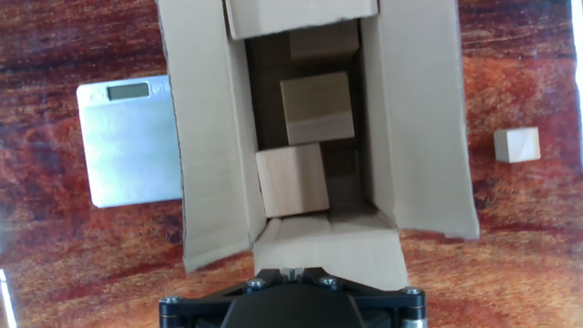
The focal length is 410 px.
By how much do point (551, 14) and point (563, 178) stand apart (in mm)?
168

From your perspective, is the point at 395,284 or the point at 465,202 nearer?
the point at 465,202

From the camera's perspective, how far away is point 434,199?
10.66 inches

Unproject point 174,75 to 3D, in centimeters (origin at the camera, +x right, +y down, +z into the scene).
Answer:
(-7.3, -5.7, 24.8)

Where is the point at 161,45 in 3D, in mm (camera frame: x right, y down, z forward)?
(-138, -129, 426)

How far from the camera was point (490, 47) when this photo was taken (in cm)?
42.1

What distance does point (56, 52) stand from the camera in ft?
1.41

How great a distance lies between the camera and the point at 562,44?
0.42 meters

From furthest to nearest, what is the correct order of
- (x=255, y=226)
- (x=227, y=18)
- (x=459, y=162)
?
(x=255, y=226) → (x=227, y=18) → (x=459, y=162)

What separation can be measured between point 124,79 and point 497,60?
0.39 m

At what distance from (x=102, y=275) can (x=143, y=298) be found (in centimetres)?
5.0

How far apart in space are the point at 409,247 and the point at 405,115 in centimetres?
20.3

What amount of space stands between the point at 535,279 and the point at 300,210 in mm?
270

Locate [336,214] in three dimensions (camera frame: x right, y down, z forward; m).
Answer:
(0.037, 0.040, 0.366)

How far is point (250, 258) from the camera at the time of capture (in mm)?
442

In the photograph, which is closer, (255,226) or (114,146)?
(255,226)

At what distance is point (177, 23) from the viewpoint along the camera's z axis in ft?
0.82

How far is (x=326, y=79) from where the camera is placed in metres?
0.37

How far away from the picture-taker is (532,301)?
438 mm

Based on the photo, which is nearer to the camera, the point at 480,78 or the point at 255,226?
the point at 255,226

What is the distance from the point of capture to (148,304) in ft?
1.47

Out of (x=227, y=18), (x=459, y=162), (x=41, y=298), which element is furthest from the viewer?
(x=41, y=298)

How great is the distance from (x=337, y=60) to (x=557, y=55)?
9.00 inches
